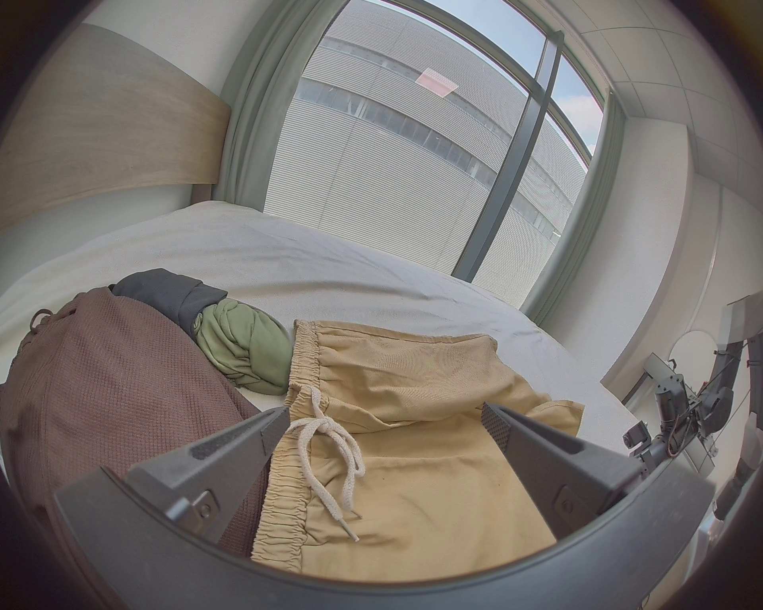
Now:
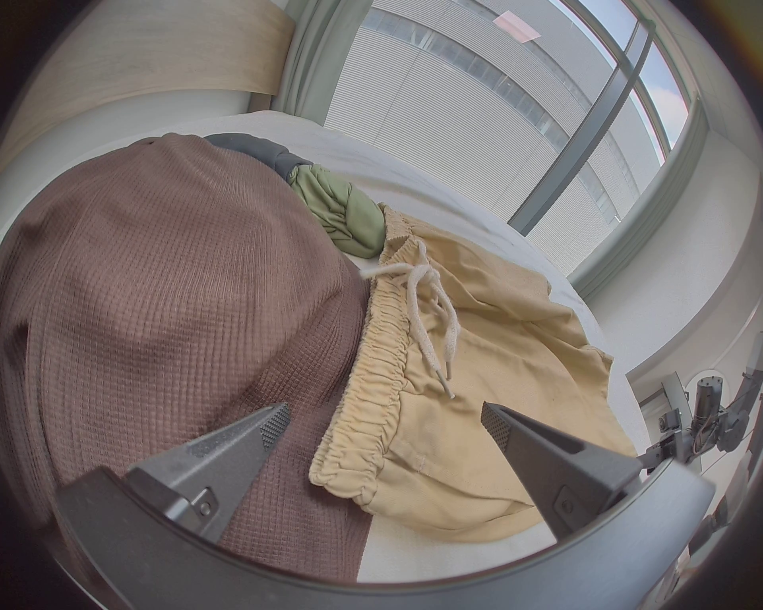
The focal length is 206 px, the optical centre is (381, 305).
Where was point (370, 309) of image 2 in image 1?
[269, 476]
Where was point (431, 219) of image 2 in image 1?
[358, 312]
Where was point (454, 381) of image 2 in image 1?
[366, 518]
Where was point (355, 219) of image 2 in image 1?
[259, 361]
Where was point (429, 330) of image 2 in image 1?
[332, 478]
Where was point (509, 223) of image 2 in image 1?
[455, 270]
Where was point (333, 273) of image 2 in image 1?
hidden
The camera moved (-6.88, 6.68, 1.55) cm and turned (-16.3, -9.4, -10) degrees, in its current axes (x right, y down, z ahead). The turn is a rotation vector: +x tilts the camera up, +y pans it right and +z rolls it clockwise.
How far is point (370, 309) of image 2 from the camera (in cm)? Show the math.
In image 1: (269, 476)
Lens distortion: too large to triangulate
Estimated depth ≈ 13.4 cm
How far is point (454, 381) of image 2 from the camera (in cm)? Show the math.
In image 1: (366, 518)
Lens distortion: too large to triangulate
Estimated depth ≈ 14.6 cm
